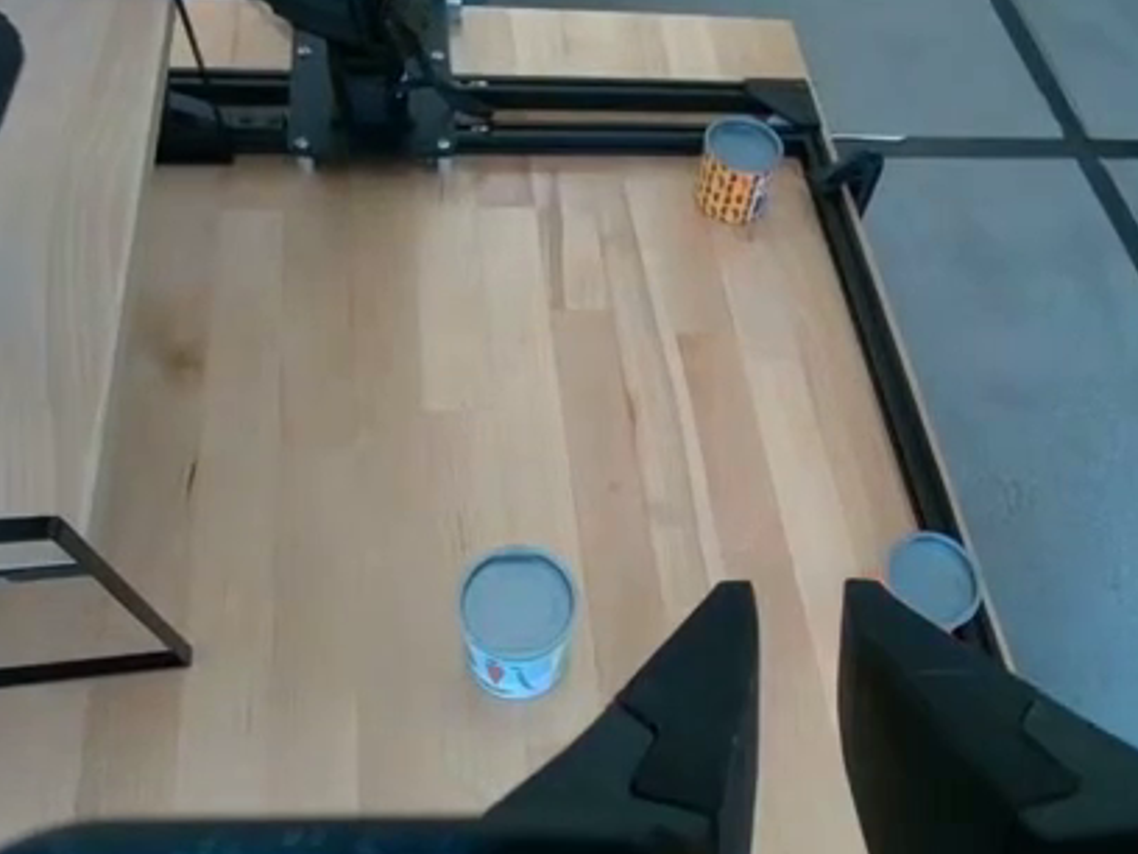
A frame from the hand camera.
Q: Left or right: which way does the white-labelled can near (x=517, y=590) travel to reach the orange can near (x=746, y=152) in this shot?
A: right
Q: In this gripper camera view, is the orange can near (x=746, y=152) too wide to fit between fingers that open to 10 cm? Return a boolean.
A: false
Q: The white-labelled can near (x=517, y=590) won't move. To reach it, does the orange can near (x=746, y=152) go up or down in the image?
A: down
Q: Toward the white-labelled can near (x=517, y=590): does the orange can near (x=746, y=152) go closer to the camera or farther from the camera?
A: closer
